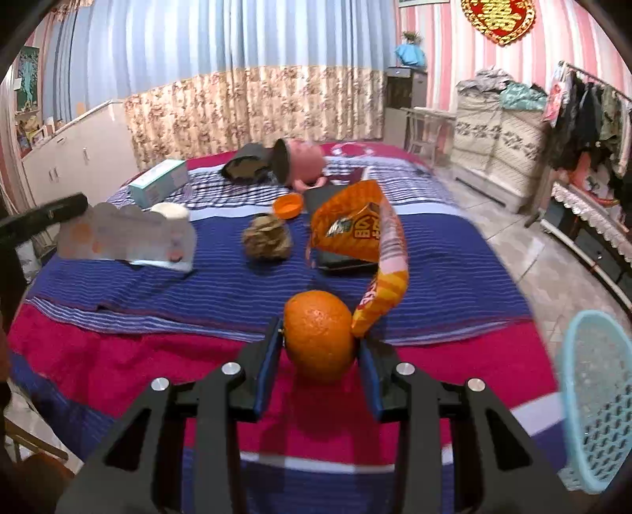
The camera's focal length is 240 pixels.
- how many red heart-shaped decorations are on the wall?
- just one
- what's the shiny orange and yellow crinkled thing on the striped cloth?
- It looks like a plastic snack wrapper.
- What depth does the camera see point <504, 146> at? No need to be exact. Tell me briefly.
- 1.2 m or so.
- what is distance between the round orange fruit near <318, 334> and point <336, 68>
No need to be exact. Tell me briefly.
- Around 2.8 m, point to point.
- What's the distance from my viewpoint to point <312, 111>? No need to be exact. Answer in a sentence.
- I'd estimate 2.3 m.
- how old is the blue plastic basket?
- can't tell from the photo
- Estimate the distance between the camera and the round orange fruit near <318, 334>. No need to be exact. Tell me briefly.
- 0.1 m, roughly.
